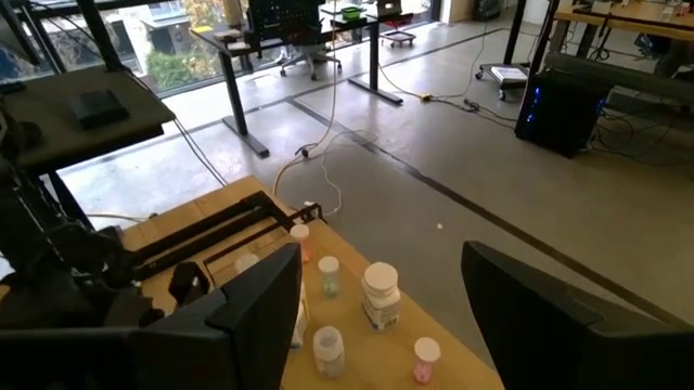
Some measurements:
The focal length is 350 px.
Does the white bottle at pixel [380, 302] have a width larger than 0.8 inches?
Yes.
